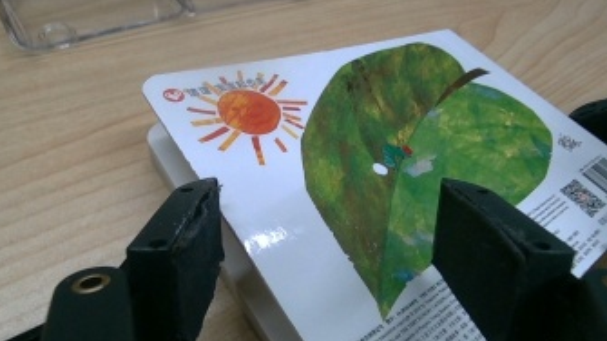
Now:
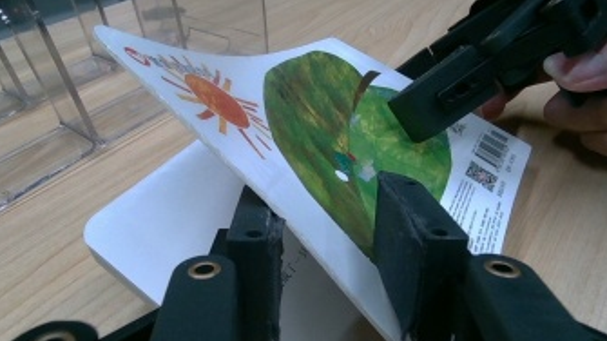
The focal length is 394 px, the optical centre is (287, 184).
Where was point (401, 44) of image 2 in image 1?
[543, 18]
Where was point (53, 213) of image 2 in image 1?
[120, 73]
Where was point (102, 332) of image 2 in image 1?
hidden
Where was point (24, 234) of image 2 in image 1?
[84, 87]
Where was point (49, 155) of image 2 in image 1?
[127, 3]
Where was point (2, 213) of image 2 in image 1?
[63, 52]
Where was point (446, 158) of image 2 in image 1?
moved
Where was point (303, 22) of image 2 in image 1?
out of view
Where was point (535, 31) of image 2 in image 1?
out of view
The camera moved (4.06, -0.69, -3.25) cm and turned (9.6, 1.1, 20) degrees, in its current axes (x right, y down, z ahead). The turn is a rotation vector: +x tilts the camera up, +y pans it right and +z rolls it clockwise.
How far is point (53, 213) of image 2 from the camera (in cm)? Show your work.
Same point in image 1: (120, 73)
Lens distortion: small
Without the rotation = (120, 73) rotated by (-9.6, -1.1, -20) degrees = (98, 203)
Disparity in x = 98 - 53 = 45 px
Pixels from centre = 98 - 287 = -189 px
Depth = (focal length × move right - pixels from centre × move ahead) / disparity = (394 × 4.06 - (-189) × (-3.25)) / 45 = (1599.64 - 614.25) / 45 = 985.39 / 45 = 21.9 cm
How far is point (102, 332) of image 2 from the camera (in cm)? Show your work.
Same point in image 1: hidden, so can't triangulate
Estimated depth ≈ 15.8 cm
